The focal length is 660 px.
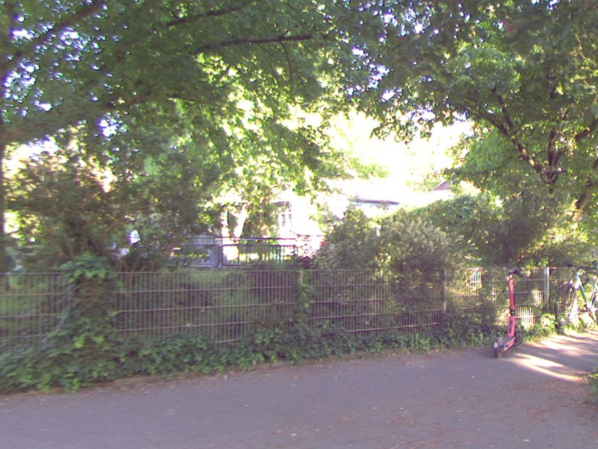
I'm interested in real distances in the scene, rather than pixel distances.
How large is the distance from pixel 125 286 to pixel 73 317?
0.65 meters

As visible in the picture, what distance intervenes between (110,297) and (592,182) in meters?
11.4

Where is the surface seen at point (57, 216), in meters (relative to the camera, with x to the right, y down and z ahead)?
(-2.45, -0.08, 7.44)

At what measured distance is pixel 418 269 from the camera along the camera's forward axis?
961 centimetres

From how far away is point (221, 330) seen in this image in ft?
28.9

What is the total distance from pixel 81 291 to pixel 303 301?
8.67ft

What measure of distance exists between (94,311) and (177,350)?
98 cm

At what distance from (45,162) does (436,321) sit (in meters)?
5.57

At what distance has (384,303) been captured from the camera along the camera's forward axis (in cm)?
943

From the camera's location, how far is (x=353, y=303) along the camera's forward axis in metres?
9.36

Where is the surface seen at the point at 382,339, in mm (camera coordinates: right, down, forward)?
(1172, 1541, 9192)

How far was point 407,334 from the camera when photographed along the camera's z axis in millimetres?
9435

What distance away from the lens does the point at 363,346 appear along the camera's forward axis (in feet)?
29.8

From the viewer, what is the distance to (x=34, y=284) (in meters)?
8.45

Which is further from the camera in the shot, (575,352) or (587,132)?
(587,132)

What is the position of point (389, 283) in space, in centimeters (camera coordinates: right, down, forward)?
(130, 80, 938)

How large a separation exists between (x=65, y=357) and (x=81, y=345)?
179 mm

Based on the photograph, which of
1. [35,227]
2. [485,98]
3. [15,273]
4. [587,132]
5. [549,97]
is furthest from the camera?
[485,98]

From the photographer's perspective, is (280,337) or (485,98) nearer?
(280,337)

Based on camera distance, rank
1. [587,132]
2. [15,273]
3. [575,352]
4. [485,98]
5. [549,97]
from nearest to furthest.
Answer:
[15,273], [575,352], [549,97], [587,132], [485,98]

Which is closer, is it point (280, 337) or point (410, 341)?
point (280, 337)

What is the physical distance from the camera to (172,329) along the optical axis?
8707 millimetres

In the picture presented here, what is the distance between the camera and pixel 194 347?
7899 mm
